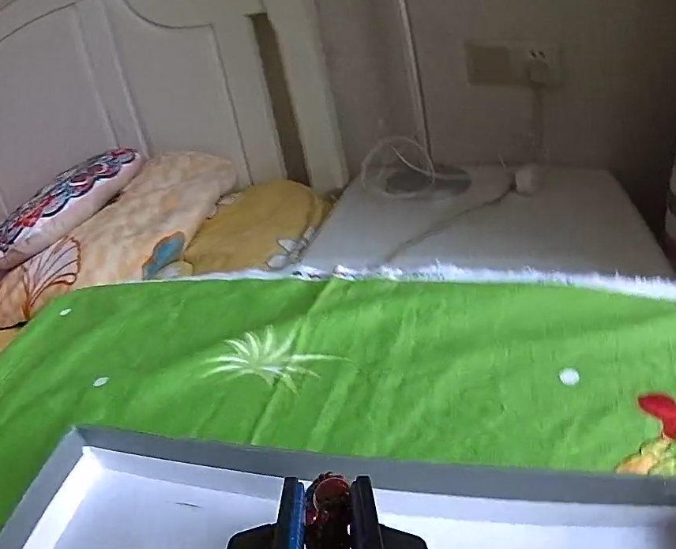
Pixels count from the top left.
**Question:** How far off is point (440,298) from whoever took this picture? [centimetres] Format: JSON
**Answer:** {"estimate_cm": 28.6}

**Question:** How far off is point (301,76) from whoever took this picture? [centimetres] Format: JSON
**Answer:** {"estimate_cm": 87.3}

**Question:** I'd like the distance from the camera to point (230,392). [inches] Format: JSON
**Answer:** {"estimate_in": 9.9}

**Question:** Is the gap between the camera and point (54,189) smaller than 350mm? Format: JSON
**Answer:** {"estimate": false}

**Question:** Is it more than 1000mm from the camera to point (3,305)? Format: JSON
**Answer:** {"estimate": false}

